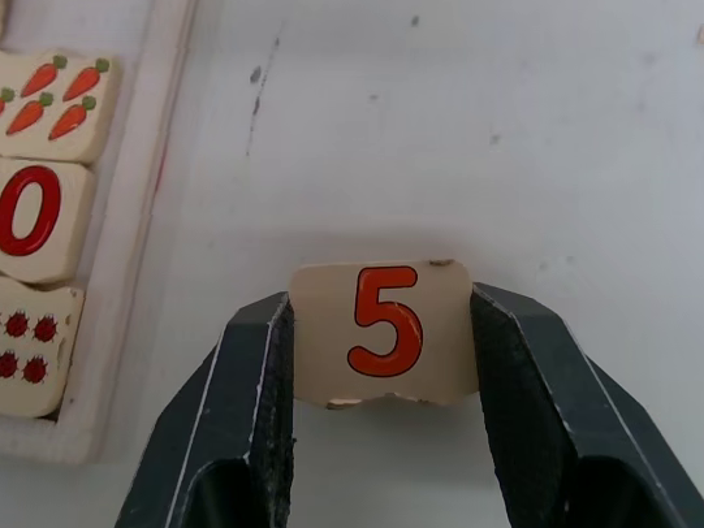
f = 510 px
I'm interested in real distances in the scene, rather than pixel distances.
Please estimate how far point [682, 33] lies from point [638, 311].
~0.064 metres.

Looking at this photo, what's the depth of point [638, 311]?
~0.103 metres.

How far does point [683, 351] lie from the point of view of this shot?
~0.101 metres.

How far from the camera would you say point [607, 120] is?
~0.112 metres.

